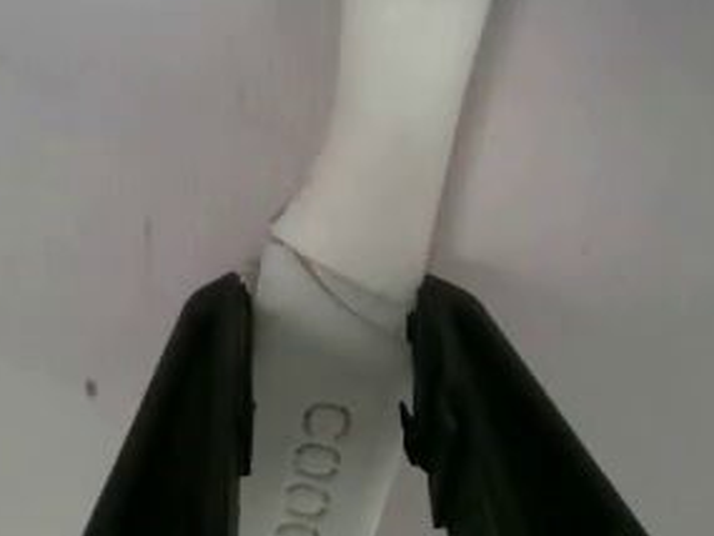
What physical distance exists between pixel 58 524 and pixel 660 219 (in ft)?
0.412

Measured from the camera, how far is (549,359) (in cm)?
15.3

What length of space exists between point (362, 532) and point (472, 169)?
6.6 centimetres

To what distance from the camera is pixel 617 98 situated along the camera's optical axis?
0.480ft

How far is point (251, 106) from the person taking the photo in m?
0.140

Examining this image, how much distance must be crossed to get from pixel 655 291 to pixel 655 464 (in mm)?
34

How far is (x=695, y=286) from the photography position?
0.503 ft

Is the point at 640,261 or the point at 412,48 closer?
the point at 412,48

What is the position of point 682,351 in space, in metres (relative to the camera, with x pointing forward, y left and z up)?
(0.155, -0.059, -0.016)

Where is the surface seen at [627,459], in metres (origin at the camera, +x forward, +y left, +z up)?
(0.158, -0.051, -0.037)

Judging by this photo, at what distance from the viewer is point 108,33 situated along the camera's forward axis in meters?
0.136

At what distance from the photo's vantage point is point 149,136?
0.140 m

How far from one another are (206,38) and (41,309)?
56 millimetres

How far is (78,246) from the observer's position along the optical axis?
0.465ft

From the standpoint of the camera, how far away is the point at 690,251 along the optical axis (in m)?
0.152

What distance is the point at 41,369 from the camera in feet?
0.476

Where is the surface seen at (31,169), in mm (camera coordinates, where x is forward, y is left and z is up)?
(139, 57, 17)

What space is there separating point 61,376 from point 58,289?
0.055 ft

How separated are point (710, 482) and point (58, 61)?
14.3 centimetres

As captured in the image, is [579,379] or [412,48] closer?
[412,48]
